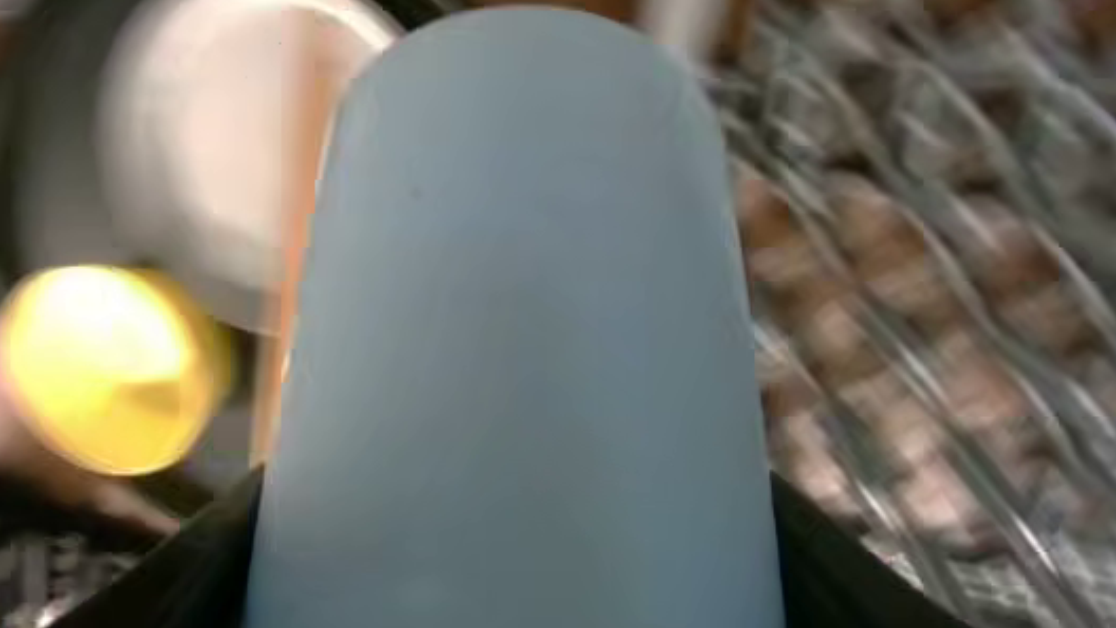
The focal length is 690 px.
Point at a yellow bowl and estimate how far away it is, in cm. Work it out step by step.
Pixel: (117, 354)
Opposite edges: (10, 296), (202, 426)
Span in the image = sqrt((202 - 10)^2 + (426 - 296)^2) = 232 px
Actual span: about 12.9 cm
Distance from the camera = focal length * actual span / span in the image = 690 * 12.9 / 232 = 38.4 cm
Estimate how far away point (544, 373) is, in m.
0.06
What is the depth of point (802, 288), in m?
0.32
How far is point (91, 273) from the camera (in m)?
0.36
